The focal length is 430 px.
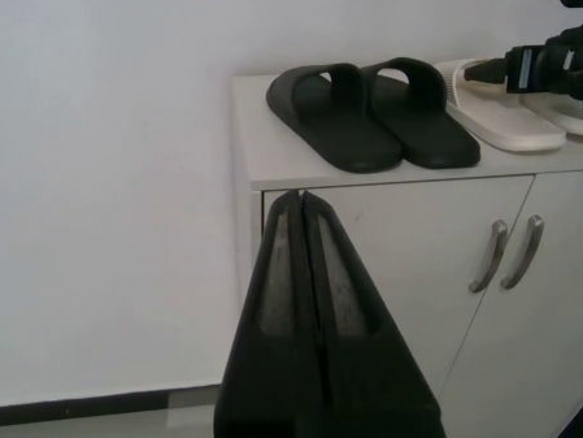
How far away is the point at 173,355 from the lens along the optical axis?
0.67 meters

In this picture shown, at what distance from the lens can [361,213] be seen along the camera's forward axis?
0.948ft

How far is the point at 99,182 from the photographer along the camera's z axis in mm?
485

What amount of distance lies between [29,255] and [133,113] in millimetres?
239

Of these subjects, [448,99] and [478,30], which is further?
[478,30]

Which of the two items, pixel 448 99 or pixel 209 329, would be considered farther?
pixel 209 329

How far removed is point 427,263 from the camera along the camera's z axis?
332mm

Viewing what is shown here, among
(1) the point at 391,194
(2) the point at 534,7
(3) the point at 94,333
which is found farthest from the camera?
(3) the point at 94,333

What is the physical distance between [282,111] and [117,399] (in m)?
0.61

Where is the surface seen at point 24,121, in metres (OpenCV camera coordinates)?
(-0.286, -0.104, 0.434)

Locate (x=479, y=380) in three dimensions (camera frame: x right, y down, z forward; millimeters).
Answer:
(201, 173, 462)

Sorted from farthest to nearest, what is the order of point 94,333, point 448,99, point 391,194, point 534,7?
point 94,333
point 534,7
point 448,99
point 391,194

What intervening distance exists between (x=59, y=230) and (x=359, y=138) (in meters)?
0.41

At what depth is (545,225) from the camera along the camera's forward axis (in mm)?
336

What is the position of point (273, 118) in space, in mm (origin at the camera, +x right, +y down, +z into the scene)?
(-15, -78, 332)

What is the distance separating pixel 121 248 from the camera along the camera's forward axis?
1.768 feet

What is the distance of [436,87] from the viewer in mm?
347

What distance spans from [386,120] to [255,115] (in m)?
0.10

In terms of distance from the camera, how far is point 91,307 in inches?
22.91

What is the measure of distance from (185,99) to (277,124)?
17.7 centimetres

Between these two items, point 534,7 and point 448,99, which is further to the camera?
point 534,7

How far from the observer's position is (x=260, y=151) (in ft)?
0.93

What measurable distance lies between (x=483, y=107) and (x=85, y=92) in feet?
1.26
